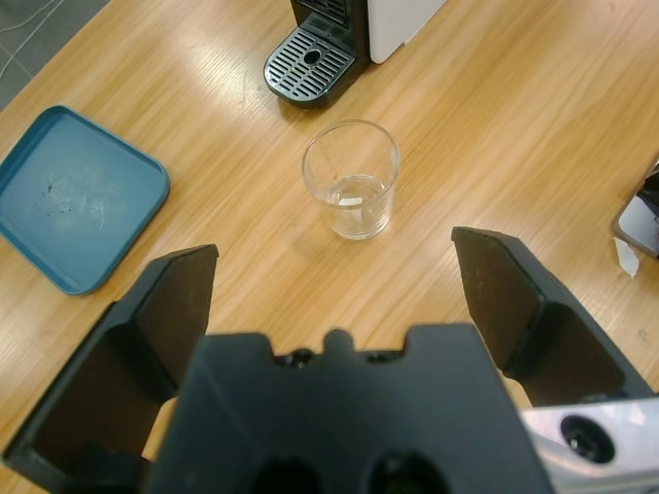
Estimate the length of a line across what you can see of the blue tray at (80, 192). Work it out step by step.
Real span ~ 17.2 cm
Opposite edges: (26, 257), (116, 137)
Span in pixels = sqrt((116 - 26)**2 + (257 - 137)**2) = 150 px
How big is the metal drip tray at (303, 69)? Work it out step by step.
Real span ~ 7.6 cm
Opposite edges: (281, 95), (326, 42)
Span in pixels = sqrt((326 - 281)**2 + (95 - 42)**2) = 70 px
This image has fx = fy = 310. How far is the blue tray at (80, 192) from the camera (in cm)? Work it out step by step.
Distance from the camera = focal length * real span / span in pixels = 310 * 17.2 / 150 = 35.5 cm
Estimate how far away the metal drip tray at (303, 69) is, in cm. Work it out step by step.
Distance from the camera = focal length * real span / span in pixels = 310 * 7.6 / 70 = 33.7 cm
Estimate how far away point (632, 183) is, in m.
0.270
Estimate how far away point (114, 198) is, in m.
0.346
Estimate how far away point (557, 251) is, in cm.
26.7
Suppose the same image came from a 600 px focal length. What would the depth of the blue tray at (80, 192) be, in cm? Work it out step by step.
Distance from the camera = focal length * real span / span in pixels = 600 * 17.2 / 150 = 68.8 cm
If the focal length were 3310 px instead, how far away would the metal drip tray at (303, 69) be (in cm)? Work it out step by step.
Distance from the camera = focal length * real span / span in pixels = 3310 * 7.6 / 70 = 359.4 cm
